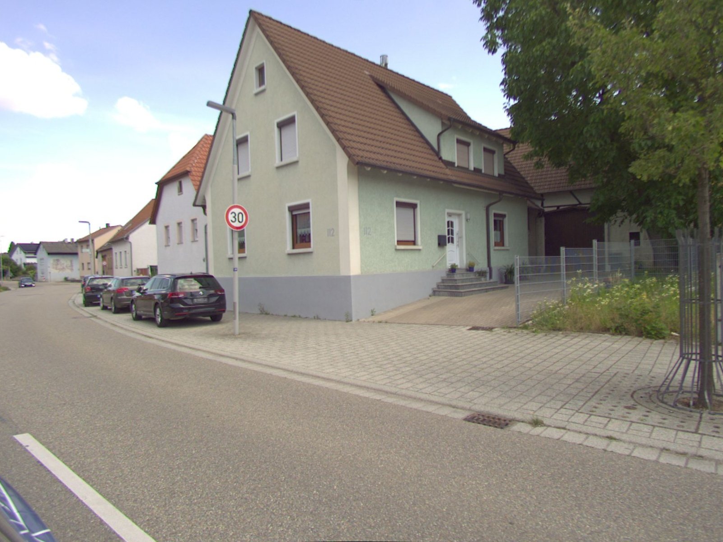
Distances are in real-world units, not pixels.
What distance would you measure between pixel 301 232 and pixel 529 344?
27.7ft

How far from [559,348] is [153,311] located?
1080 centimetres

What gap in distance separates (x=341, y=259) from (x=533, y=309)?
521cm

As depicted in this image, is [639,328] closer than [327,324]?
Yes

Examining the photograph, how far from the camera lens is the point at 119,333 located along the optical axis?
11.6m

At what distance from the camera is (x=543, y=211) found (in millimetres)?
28951

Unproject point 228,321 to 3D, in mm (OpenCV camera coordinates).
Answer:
(-3935, 1453, 13371)

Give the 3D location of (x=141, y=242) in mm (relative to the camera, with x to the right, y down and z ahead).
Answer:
(-21206, -2629, 43447)

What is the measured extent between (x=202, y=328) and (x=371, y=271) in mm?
4822

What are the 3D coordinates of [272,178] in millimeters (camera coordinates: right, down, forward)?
(-2934, -2963, 14844)

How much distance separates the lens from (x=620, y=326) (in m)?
8.76

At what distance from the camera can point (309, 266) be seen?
13.6 metres

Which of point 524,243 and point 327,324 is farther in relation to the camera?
point 524,243

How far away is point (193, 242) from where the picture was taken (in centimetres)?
2328

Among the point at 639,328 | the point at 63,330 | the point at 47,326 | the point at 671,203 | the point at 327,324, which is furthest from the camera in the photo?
the point at 671,203

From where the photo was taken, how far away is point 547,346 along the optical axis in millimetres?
7776

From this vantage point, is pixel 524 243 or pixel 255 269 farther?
pixel 524 243

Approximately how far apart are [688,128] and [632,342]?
4888 mm

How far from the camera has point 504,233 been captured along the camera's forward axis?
19033mm

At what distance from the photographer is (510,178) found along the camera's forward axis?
63.0 ft

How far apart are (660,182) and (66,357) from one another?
18341 mm

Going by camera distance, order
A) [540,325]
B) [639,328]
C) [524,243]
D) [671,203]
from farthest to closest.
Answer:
1. [524,243]
2. [671,203]
3. [540,325]
4. [639,328]

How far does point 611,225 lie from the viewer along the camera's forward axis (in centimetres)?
2677
